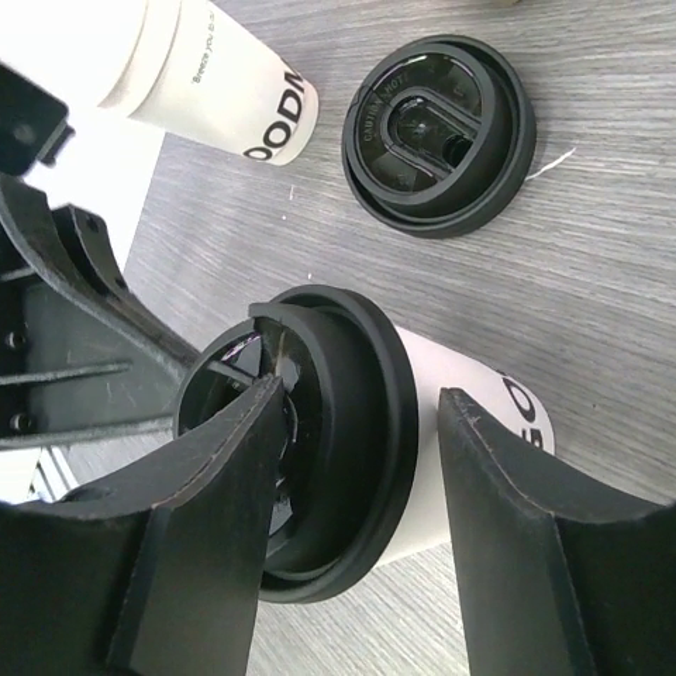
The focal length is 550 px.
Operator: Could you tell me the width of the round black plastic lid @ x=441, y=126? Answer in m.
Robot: 0.084
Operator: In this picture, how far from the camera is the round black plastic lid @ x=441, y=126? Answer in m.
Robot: 0.238
